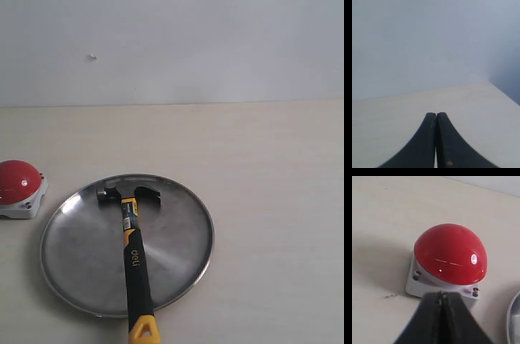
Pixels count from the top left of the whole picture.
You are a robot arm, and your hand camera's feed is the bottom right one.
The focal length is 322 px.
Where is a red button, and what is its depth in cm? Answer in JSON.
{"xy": [450, 255], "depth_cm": 34.9}
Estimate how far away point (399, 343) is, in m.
0.081
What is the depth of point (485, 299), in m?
0.409
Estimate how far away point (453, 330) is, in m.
0.088
